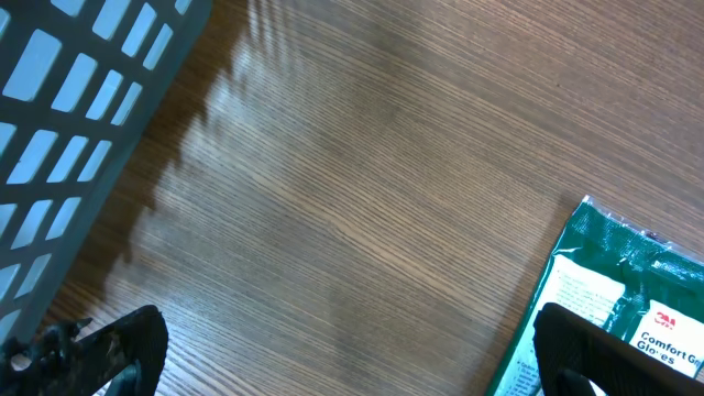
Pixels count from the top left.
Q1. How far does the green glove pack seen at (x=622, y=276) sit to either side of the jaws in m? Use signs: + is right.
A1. 0.190

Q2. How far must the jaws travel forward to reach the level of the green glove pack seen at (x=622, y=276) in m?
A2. 0.129

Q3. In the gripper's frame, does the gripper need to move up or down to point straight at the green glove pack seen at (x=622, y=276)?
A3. down

